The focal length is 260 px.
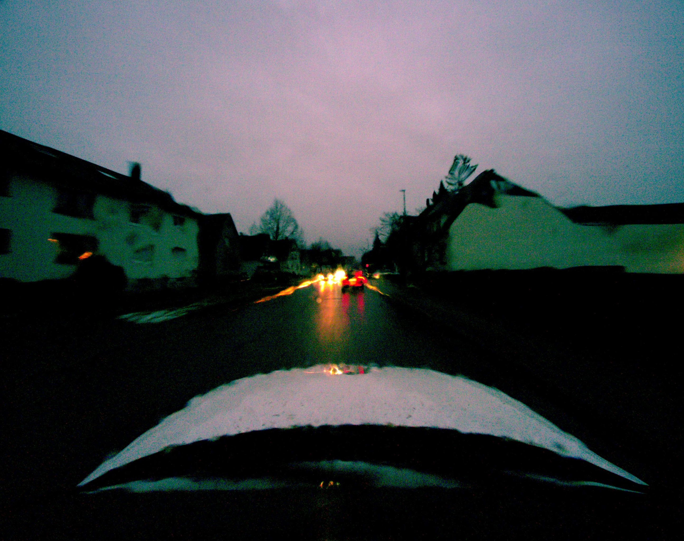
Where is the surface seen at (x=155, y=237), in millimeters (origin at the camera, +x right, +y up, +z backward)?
(-15264, 2475, -20394)

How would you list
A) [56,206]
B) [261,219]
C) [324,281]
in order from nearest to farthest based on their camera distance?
[56,206] → [261,219] → [324,281]

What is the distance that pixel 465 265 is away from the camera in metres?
21.8

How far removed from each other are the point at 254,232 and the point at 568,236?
31.1 metres

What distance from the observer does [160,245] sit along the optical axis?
20891 mm

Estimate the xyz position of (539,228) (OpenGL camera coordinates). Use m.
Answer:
(15.85, 3.33, -21.08)

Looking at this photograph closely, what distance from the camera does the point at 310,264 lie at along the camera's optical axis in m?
65.2

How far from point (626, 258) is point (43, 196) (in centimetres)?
3912

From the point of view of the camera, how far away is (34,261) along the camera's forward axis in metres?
13.3

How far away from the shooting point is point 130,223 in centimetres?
1872

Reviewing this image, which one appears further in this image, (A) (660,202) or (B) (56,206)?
(A) (660,202)

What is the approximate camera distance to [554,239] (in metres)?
20.9

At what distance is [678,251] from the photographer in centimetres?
1992

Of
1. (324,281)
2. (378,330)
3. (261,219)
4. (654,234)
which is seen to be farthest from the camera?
(324,281)

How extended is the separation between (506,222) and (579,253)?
6.14 m

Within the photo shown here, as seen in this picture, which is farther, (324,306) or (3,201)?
(3,201)

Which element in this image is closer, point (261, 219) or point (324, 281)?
point (261, 219)

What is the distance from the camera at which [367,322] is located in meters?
7.45

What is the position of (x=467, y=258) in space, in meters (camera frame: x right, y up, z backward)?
(10.25, 0.91, -21.71)

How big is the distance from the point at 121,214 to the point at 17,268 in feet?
20.8

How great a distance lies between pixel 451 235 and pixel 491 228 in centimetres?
326

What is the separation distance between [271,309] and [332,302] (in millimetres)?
2964

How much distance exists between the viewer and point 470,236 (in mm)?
21712
